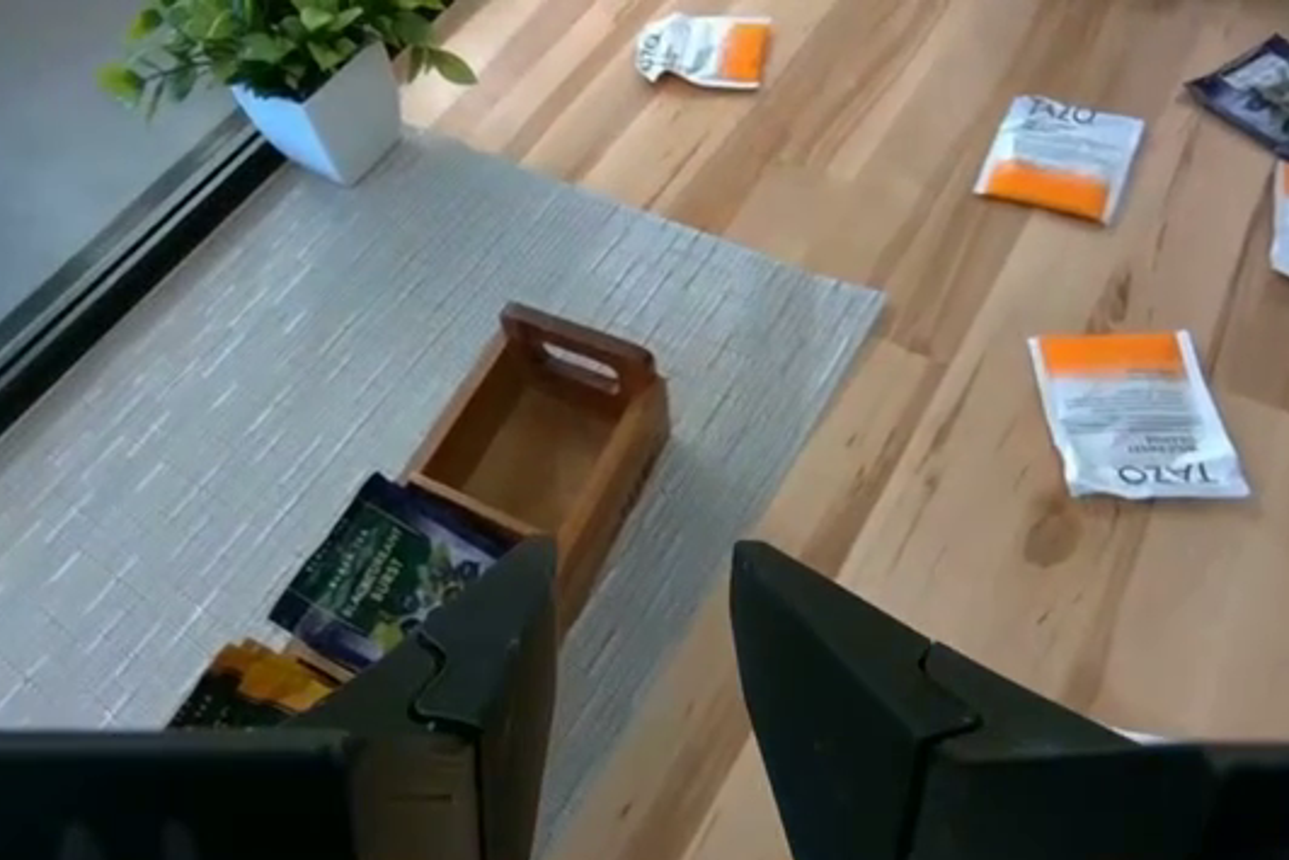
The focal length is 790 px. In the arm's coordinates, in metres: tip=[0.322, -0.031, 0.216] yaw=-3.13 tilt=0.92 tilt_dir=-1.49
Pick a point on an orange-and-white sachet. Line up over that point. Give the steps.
Orange-and-white sachet: at (1062, 148)
Where the gripper would land: (668, 807)
Error right in the image ≈ 0.228 m
Error up in the image ≈ 0.313 m
Image right, in the arm's axes = (cos(yaw), sin(yaw)) = (cos(-3.13), sin(-3.13)) = (-1.000, -0.012)
Image up, in the arm's axes = (-sin(yaw), cos(yaw)) = (0.012, -1.000)
Move = error right × image right + error up × image up = 0.228 × (-1.000, -0.012) + 0.313 × (0.012, -1.000) = (-0.224, -0.316) m
Goal = tip + move = (0.322, -0.031) + (-0.224, -0.316) = (0.098, -0.347) m
Length of the move = √((-0.224)² + (-0.316)²) = 0.387 m
Lined up before moving (within 0.02 m)? 0.387 ≥ 0.02, so no
